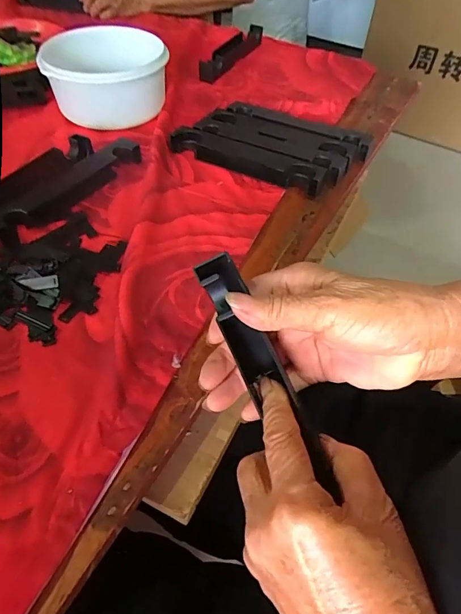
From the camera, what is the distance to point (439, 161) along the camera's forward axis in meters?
1.388

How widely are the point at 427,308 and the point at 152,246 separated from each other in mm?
276

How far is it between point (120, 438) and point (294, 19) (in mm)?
1886

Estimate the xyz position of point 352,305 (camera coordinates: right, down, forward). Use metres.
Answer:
(0.066, -0.001, 0.226)

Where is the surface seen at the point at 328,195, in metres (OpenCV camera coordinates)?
(0.112, -0.129, 0.483)

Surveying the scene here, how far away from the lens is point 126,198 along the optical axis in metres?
0.468

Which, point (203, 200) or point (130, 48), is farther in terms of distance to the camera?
point (130, 48)

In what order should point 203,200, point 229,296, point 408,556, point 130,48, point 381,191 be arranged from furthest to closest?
point 381,191
point 130,48
point 203,200
point 229,296
point 408,556

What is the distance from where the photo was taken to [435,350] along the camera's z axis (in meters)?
0.238

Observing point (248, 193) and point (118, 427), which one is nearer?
point (118, 427)

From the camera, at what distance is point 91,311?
1.223ft

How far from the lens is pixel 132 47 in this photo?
0.586 m

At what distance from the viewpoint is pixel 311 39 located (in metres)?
1.845

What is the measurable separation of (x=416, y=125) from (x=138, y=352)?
147.1 cm

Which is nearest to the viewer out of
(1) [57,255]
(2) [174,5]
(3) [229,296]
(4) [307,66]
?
(3) [229,296]

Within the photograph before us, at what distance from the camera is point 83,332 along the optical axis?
1.183ft

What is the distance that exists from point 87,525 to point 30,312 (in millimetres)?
188

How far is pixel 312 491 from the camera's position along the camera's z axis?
0.640 ft

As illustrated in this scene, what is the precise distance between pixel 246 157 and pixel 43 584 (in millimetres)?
442

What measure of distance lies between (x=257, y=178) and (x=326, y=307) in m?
0.309

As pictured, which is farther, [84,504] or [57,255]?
[57,255]

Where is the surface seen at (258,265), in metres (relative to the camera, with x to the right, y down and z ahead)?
(0.028, -0.041, 0.418)

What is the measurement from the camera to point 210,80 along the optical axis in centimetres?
65.9
